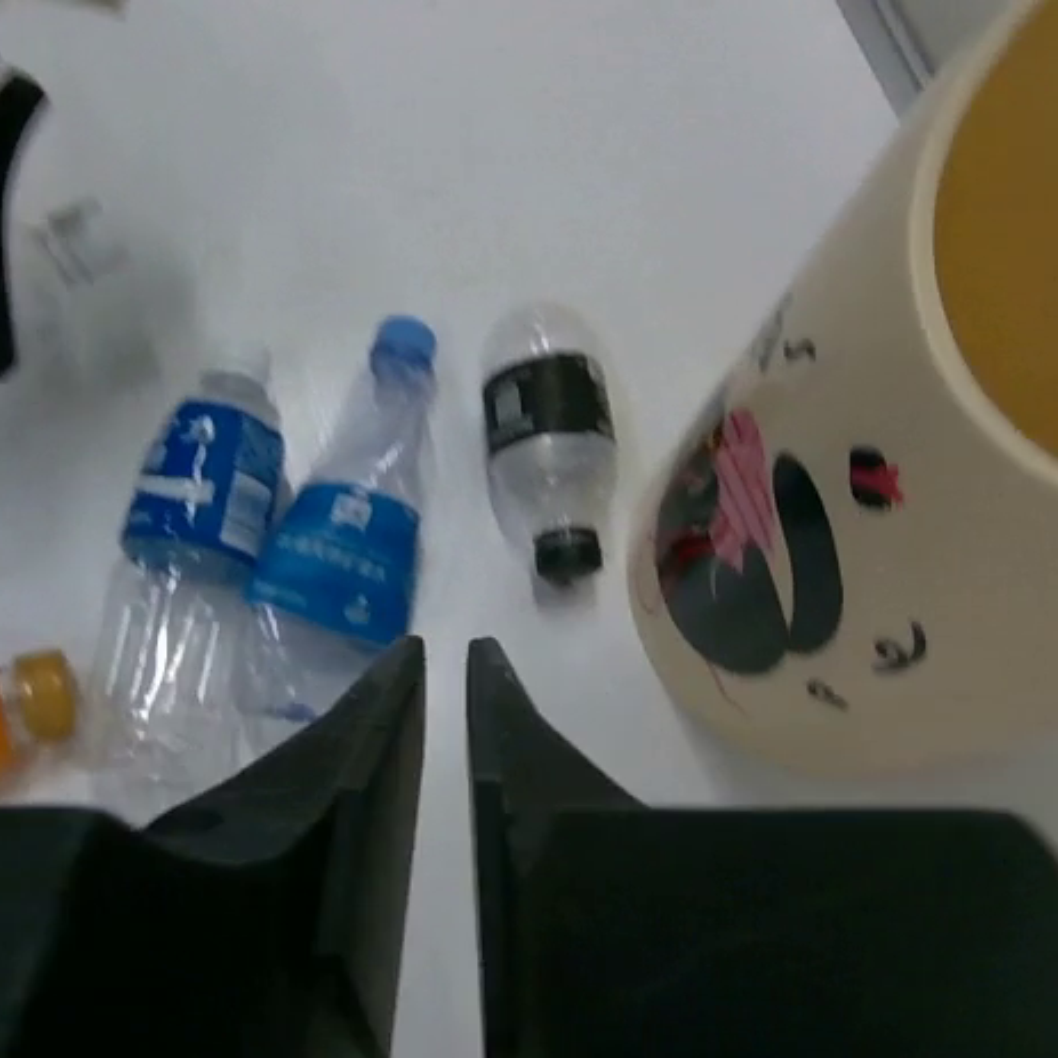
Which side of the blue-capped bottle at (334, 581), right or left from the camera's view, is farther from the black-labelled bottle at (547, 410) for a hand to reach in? left
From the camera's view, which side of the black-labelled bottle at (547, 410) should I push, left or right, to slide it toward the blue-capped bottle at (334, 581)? right
